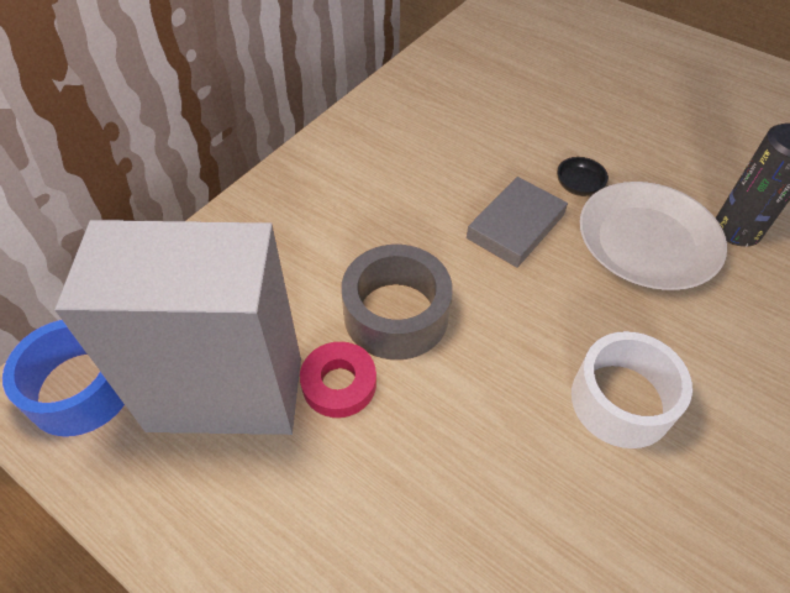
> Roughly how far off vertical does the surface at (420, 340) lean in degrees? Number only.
0
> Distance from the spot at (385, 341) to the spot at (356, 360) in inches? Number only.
1.3
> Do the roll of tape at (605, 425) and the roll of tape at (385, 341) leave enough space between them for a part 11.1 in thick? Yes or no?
no
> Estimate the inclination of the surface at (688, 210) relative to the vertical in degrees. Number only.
56
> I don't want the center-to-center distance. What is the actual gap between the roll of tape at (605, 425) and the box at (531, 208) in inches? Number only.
5.1
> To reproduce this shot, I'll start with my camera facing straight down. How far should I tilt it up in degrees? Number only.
36
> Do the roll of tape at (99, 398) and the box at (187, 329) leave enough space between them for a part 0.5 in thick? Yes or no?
yes
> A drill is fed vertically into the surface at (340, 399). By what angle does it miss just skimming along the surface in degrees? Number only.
90
